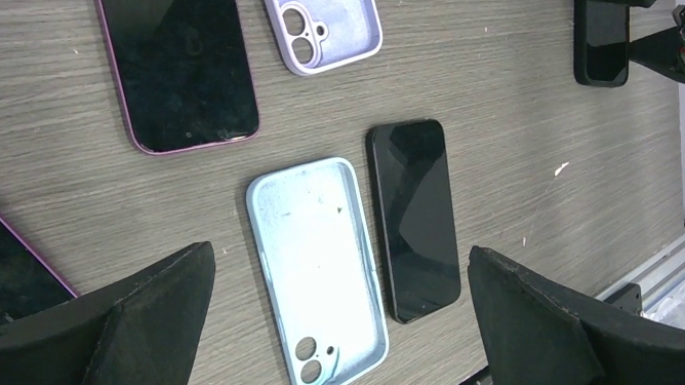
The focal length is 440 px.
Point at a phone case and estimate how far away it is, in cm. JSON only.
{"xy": [304, 198], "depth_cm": 28.5}
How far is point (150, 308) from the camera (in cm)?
10.1
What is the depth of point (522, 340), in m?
0.102
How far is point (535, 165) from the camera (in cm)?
42.1
